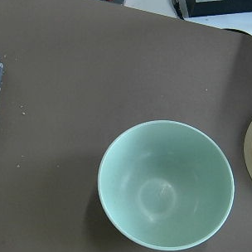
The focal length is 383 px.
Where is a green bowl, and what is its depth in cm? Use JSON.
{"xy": [166, 184], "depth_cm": 42.7}
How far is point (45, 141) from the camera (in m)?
0.458
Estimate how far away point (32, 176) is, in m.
0.444
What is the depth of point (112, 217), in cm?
36.8
